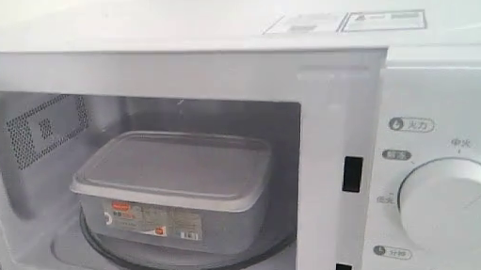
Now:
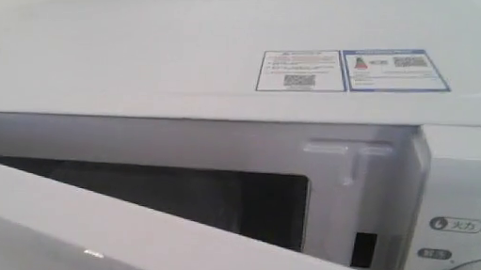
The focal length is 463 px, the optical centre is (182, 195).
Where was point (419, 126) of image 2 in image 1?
[387, 48]
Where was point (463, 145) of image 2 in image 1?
[416, 55]
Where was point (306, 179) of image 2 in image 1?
[299, 105]
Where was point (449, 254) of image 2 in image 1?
[409, 155]
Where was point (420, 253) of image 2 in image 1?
[384, 155]
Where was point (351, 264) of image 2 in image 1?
[343, 189]
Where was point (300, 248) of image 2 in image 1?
[298, 173]
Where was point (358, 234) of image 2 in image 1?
[346, 158]
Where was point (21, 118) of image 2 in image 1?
[76, 57]
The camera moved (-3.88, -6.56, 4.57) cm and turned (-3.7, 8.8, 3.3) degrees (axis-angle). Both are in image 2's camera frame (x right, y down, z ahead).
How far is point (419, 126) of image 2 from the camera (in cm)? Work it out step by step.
Same point in image 1: (387, 48)
Lens distortion: small
Without the rotation = (387, 48) rotated by (3.7, -8.8, -3.3) degrees = (301, 14)
Parallax in x = 301 - 419 = -118 px
Pixels from centre = 301 - 182 = 119 px
Depth = (focal length × move right - pixels from centre × move ahead) / parallax = (463 × (-3.88) - 119 × 4.57) / (-118) = (-1796.44 - 543.83) / (-118) = -2340.27 / (-118) = 19.8 cm
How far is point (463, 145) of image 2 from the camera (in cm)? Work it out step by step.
Same point in image 1: (416, 55)
Lens distortion: small
Without the rotation = (416, 55) rotated by (3.7, -8.8, -3.3) degrees = (328, 21)
Parallax in x = 328 - 463 = -135 px
Pixels from centre = 328 - 182 = 146 px
Depth = (focal length × move right - pixels from centre × move ahead) / parallax = (463 × (-3.88) - 146 × 4.57) / (-135) = (-1796.44 - 667.22) / (-135) = -2463.66 / (-135) = 18.2 cm
